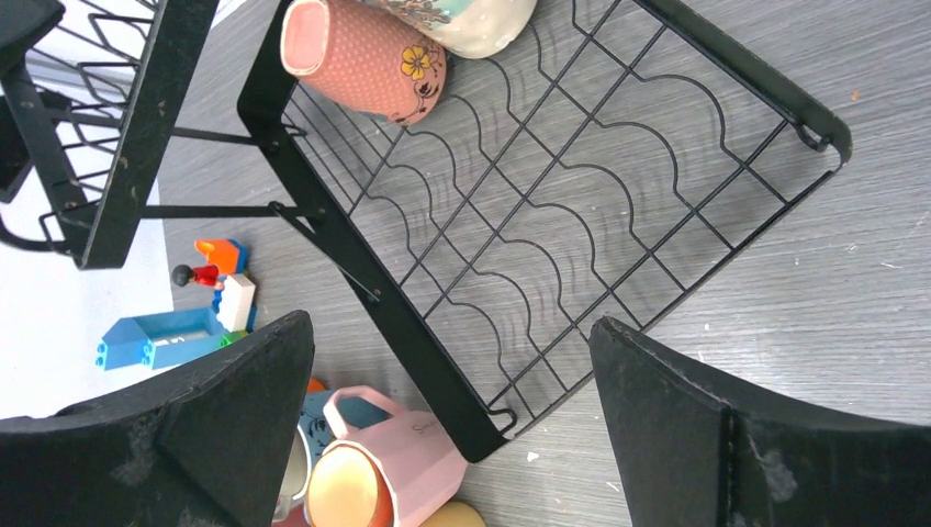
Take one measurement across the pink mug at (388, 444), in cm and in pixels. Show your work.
Actual size ≈ 12.1 cm
Edge pixels: (336, 391), (445, 502)
Size in pixels = √((445 - 336)² + (502 - 391)²) = 156 px
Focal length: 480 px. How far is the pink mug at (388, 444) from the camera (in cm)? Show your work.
Depth = focal length · actual size / size in pixels = 480 · 12.1 / 156 = 37.2 cm
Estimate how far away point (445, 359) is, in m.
0.385
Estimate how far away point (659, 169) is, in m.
0.314
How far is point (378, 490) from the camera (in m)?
0.317
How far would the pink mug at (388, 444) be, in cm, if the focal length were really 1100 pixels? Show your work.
Depth = focal length · actual size / size in pixels = 1100 · 12.1 / 156 = 85.3 cm
